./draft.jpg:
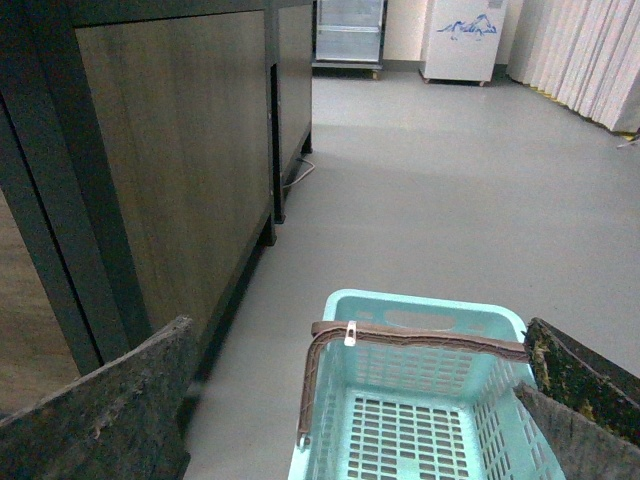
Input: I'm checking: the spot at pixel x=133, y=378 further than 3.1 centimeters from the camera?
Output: Yes.
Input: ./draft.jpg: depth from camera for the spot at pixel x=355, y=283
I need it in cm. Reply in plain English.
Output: In camera coordinates, the spot at pixel x=355, y=283 has a depth of 94.1 centimeters.
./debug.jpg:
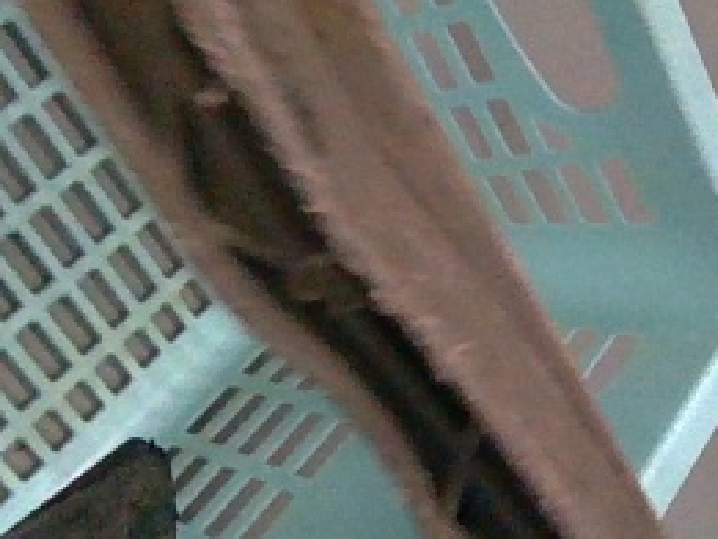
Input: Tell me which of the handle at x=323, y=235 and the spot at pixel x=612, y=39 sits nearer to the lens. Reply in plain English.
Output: Comparing the handle at x=323, y=235 with the spot at pixel x=612, y=39, the nearer to the camera is the handle at x=323, y=235.
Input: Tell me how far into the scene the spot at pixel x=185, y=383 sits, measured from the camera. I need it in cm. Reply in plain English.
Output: From the lens, the spot at pixel x=185, y=383 is about 42.1 centimeters away.
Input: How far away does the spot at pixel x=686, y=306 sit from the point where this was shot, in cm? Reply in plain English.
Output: The picture puts the spot at pixel x=686, y=306 at a depth of 32.9 centimeters.
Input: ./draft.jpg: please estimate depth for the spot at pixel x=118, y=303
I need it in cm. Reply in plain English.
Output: The camera is separated from the spot at pixel x=118, y=303 by 38.5 centimeters.
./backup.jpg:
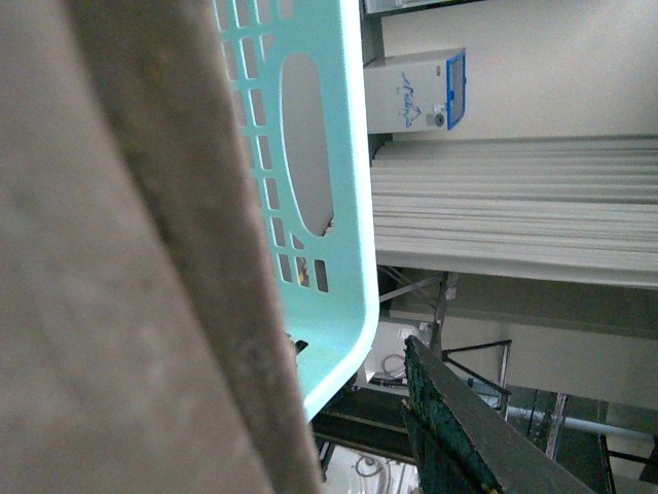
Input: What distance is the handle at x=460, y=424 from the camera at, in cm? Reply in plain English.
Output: The handle at x=460, y=424 appears at a camera distance of 7.1 centimeters.
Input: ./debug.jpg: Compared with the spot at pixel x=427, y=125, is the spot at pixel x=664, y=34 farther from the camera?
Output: Yes.
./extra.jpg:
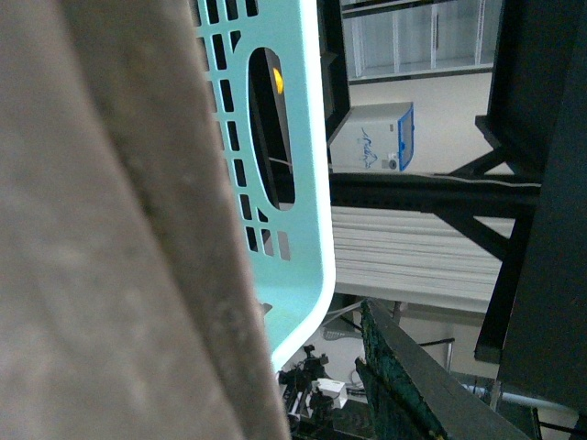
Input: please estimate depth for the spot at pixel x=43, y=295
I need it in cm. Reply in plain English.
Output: The spot at pixel x=43, y=295 is at a depth of 7.4 centimeters.
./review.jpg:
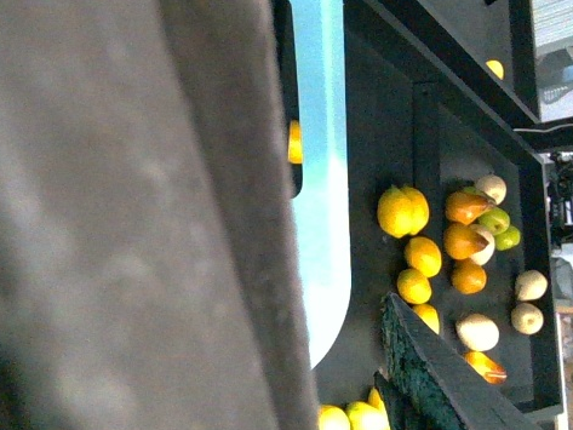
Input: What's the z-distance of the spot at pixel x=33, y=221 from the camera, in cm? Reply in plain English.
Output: Relative to the camera, the spot at pixel x=33, y=221 sits at a depth of 4.9 centimeters.
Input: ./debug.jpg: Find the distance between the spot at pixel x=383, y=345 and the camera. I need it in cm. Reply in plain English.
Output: Seen from the camera, the spot at pixel x=383, y=345 lies at a depth of 8.3 centimeters.
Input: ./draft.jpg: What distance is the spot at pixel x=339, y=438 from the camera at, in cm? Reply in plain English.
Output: The spot at pixel x=339, y=438 sits 61.7 centimeters from the camera.
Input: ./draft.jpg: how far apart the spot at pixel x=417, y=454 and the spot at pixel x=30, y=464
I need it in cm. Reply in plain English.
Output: As the crow flies, the spot at pixel x=417, y=454 to the spot at pixel x=30, y=464 is 63.8 centimeters.
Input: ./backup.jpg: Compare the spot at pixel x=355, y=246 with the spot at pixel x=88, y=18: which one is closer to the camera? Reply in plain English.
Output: Weighing the spot at pixel x=355, y=246 against the spot at pixel x=88, y=18 for camera distance, the nearer is the spot at pixel x=88, y=18.
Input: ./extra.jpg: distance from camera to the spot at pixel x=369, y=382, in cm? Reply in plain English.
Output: By my estimate, the spot at pixel x=369, y=382 is 9.0 centimeters from the camera.
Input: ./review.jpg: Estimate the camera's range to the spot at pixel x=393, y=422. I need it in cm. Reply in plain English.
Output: Seen from the camera, the spot at pixel x=393, y=422 lies at a depth of 8.9 centimeters.
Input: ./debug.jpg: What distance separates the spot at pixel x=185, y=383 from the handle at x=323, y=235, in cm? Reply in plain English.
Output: The distance of the spot at pixel x=185, y=383 from the handle at x=323, y=235 is about 34.9 centimeters.
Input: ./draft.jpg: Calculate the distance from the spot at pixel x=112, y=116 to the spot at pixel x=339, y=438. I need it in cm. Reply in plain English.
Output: The distance separating the spot at pixel x=112, y=116 and the spot at pixel x=339, y=438 is roughly 53.7 centimeters.
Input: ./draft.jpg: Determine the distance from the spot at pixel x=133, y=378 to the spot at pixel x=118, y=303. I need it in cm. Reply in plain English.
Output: Between the spot at pixel x=133, y=378 and the spot at pixel x=118, y=303, the distance is 34.7 centimeters.
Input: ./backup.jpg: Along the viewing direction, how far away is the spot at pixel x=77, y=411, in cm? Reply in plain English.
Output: The range from the camera to the spot at pixel x=77, y=411 is 4.6 centimeters.
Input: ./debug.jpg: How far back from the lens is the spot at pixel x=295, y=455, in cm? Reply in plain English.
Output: The distance from the camera to the spot at pixel x=295, y=455 is 37.0 centimeters.
